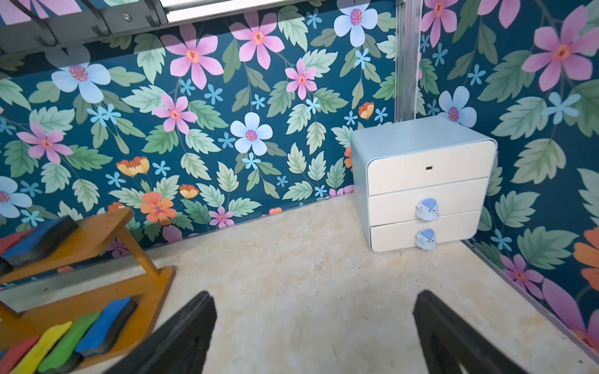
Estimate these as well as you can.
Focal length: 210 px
Operator: gripper pushed 7.8 centimeters where it points... still short of the pale drawer box seen at <421, 181>?
Robot: yes
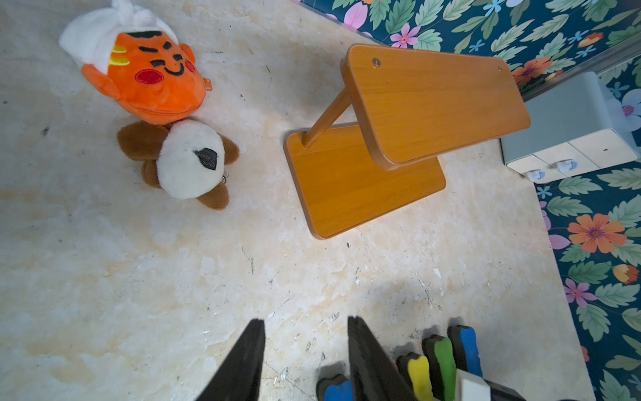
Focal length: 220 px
Operator: gripper pushed 21 centimeters where it points... still short of the brown-white plush seen at <191, 162>?
Robot: no
